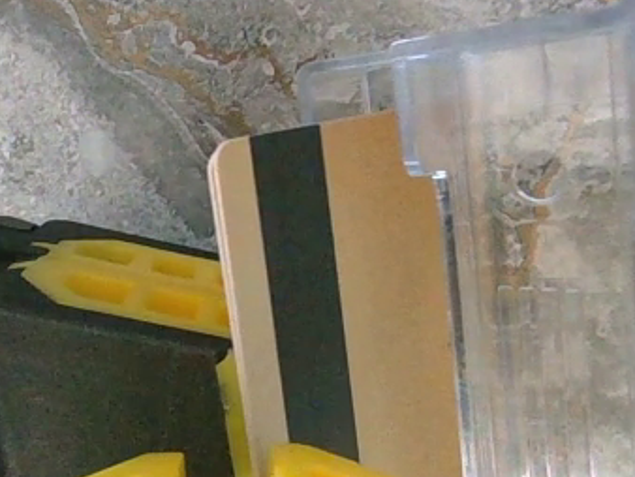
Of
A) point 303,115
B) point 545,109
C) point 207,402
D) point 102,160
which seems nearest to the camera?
point 207,402

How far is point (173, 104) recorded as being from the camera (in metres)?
0.158

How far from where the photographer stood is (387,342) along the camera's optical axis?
106mm

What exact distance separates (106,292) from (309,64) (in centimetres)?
6.0

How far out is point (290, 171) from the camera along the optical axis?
9.4 centimetres

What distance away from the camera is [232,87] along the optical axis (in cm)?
15.0

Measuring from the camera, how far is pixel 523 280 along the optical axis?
130 millimetres

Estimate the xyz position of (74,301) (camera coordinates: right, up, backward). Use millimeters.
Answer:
(-34, -9, -99)

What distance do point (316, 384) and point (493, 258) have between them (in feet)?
0.156

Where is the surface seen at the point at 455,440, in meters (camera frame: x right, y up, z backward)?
(0.020, -0.030, -0.115)

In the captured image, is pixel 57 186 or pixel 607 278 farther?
pixel 57 186

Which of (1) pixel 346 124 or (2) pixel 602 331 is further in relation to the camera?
(2) pixel 602 331

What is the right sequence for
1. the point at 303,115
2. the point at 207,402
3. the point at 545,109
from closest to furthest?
the point at 207,402
the point at 545,109
the point at 303,115

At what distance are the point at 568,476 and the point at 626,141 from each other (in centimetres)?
5.9

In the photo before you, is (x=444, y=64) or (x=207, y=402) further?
(x=444, y=64)

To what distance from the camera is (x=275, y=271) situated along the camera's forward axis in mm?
93

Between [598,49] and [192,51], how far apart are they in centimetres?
7.8

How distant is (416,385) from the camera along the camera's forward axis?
0.359 feet

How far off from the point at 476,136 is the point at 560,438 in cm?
5.4

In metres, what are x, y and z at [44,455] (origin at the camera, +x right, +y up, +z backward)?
(-0.036, -0.029, -0.095)

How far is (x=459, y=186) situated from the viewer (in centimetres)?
13.1

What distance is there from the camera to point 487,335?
0.446 ft
